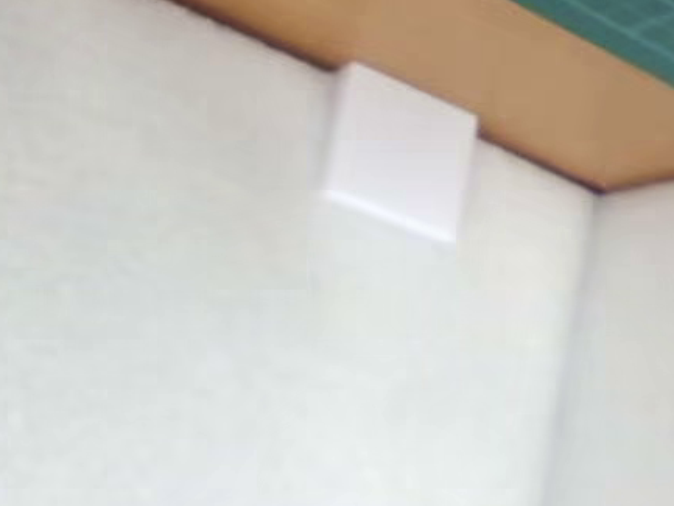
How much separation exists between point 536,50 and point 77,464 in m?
0.252

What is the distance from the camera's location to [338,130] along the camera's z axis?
533mm

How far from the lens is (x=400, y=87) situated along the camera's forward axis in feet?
1.799

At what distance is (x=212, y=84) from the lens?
0.508 m

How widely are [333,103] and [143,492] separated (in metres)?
0.194

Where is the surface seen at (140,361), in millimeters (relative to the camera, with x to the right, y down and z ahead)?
(-80, 44, 477)

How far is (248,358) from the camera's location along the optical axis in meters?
0.503

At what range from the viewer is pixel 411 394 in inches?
21.38

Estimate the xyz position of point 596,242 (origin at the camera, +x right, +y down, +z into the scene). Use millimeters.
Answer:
(137, -6, 608)

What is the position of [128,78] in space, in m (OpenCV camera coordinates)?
(-0.087, -0.072, 0.489)

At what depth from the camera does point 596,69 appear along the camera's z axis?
1.615 feet

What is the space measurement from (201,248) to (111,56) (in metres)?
0.087

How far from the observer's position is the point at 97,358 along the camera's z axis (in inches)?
18.45

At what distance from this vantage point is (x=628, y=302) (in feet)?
1.883

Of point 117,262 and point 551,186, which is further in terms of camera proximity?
point 551,186

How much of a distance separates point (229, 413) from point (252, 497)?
37 mm

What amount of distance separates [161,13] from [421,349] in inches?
7.60

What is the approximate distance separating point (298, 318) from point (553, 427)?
155mm

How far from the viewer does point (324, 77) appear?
0.540 m
